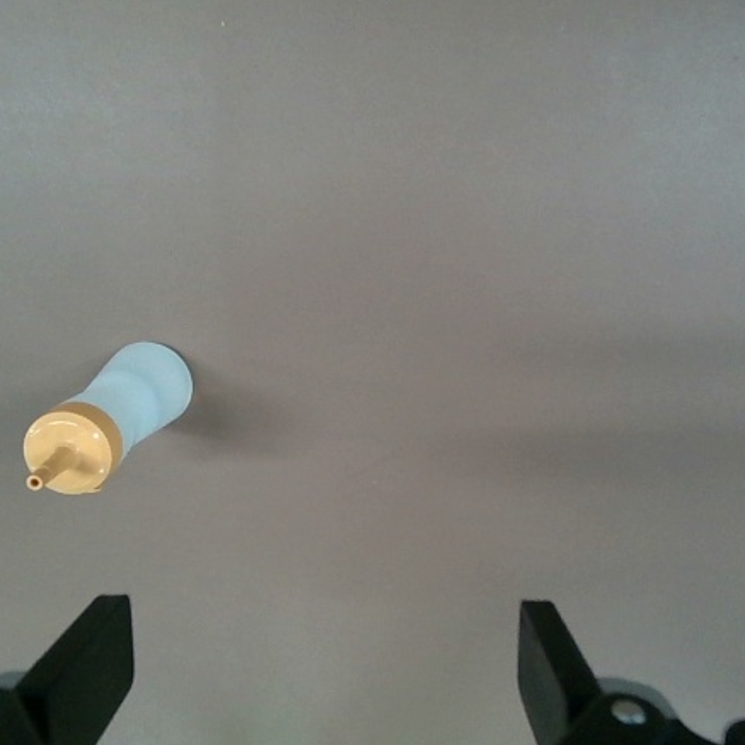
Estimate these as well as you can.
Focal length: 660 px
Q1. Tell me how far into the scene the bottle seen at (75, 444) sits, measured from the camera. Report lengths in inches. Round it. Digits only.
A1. 15

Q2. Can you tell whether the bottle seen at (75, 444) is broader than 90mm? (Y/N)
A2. N

